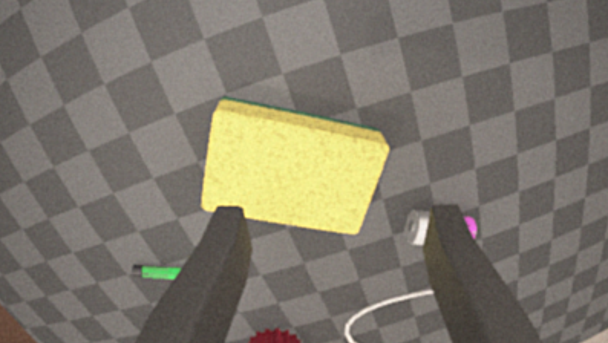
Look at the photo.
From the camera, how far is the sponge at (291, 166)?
23.9 cm
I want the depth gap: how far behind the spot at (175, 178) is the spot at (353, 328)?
9.0 cm
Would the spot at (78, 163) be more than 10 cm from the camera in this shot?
yes
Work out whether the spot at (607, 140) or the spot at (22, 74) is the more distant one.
the spot at (607, 140)
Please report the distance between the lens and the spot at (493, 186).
29.0 cm
